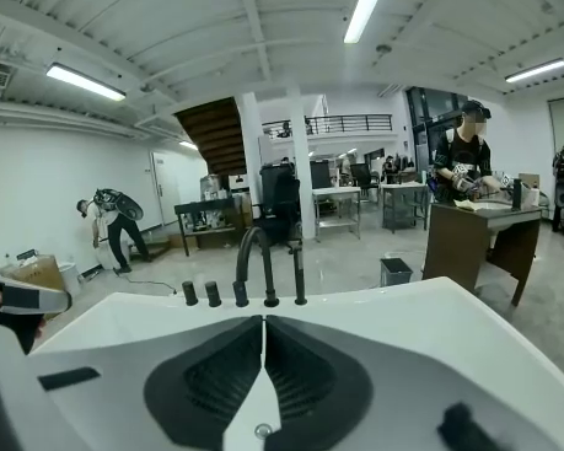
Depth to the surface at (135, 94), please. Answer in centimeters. Approximately 222.4 centimeters.
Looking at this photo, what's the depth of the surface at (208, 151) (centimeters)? That's 448.2 centimeters.
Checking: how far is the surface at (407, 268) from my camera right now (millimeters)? 1287 millimeters, roughly.
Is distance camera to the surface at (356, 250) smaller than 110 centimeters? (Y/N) N
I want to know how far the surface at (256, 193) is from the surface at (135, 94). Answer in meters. 2.873 meters
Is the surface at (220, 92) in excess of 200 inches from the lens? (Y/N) N
